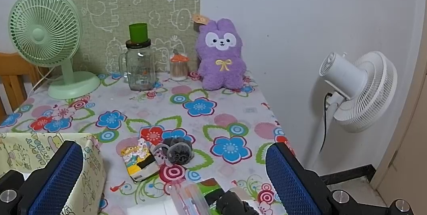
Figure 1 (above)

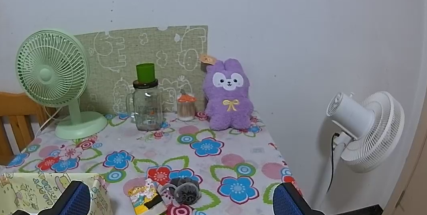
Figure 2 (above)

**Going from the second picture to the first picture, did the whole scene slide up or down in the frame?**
up

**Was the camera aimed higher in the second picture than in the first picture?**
yes

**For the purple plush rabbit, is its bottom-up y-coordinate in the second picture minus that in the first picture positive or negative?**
negative

